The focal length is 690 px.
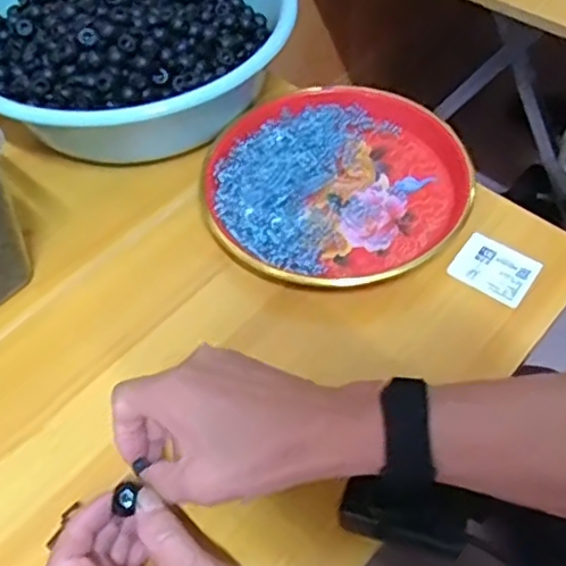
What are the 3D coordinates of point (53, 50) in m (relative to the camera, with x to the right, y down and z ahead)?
(-0.193, -0.196, 0.575)

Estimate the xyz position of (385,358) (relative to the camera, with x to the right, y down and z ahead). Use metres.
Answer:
(0.079, 0.057, 0.530)

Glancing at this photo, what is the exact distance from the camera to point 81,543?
36.5 cm

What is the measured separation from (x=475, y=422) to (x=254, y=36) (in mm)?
419

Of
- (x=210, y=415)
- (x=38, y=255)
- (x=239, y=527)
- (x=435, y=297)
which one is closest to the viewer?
(x=210, y=415)

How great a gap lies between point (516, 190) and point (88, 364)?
83.9cm

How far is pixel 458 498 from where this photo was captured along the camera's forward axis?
1.257ft

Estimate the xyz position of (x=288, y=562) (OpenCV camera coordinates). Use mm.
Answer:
(4, 162, 421)

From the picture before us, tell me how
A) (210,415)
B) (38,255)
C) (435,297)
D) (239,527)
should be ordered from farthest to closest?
1. (38,255)
2. (435,297)
3. (239,527)
4. (210,415)

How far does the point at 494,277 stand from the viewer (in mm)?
516

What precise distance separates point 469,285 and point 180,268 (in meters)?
0.233

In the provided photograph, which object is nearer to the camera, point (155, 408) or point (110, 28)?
point (155, 408)

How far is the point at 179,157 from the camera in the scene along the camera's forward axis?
1.993 ft

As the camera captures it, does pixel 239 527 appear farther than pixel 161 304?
No

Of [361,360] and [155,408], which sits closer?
[155,408]

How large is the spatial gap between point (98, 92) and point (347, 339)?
28.2 centimetres

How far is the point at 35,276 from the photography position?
0.571 m

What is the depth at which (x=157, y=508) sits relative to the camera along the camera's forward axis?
384mm

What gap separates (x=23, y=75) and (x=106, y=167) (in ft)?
0.333

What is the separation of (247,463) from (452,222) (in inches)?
10.56

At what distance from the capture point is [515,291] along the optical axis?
0.508 meters

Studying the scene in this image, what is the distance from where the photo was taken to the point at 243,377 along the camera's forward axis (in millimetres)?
383

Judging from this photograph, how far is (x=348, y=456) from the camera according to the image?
36.5 cm
